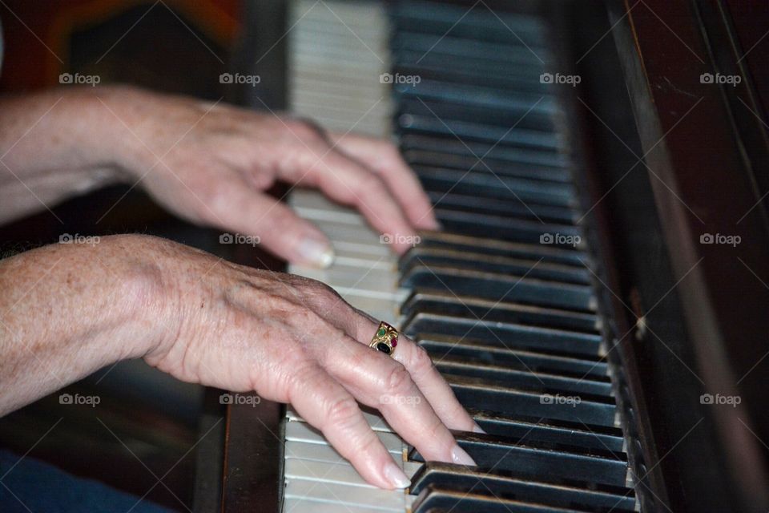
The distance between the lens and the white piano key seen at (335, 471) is 51.8 centimetres.
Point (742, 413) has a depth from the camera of 46.2 centimetres.
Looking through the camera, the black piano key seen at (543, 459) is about 51.6 centimetres away.
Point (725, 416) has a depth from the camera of 46.6 centimetres.
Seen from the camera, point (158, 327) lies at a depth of 52.3 centimetres.
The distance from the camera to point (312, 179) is 66.5 centimetres.
